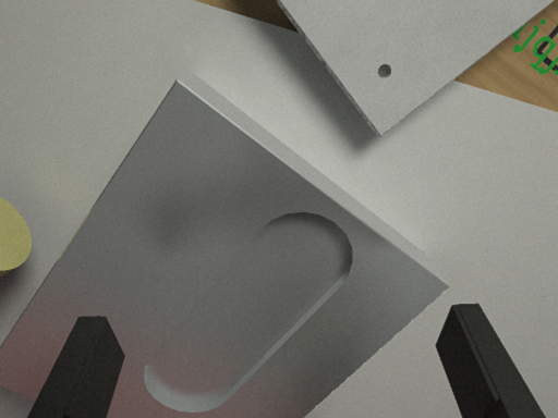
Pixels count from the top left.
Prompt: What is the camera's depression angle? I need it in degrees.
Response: ~67°

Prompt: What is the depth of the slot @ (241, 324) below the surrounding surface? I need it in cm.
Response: ~0.4cm

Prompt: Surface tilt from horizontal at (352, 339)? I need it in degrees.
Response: ~0°

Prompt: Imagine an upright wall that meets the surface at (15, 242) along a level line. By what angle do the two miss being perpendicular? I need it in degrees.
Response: ~90°

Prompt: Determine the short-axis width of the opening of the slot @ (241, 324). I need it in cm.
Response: ~3.6cm

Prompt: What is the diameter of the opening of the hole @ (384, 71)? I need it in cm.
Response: ~0.4cm

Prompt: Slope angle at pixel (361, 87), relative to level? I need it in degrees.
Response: ~0°

